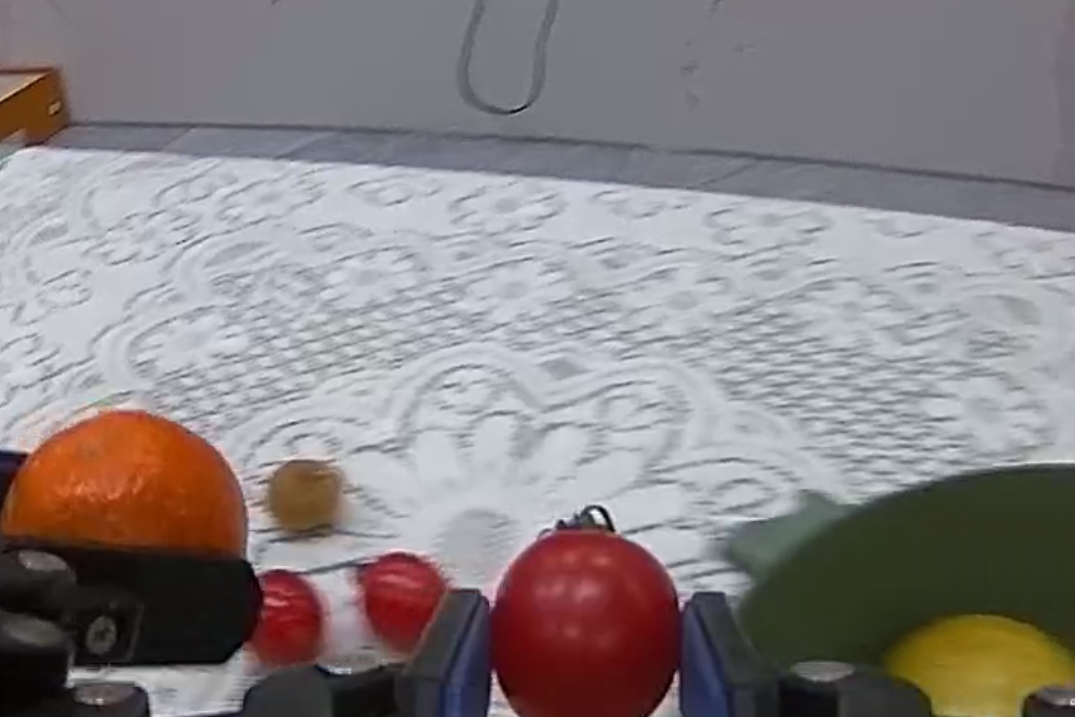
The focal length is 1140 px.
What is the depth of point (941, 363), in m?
0.468
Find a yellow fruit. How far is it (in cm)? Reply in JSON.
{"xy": [985, 664], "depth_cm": 24.8}
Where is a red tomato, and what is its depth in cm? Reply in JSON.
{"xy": [585, 640], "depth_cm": 13.7}
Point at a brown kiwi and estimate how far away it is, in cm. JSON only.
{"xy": [302, 492], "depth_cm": 38.1}
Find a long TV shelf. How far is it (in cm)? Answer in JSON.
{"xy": [606, 14], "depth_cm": 161.2}
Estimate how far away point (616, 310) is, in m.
0.514
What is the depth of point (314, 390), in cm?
46.7
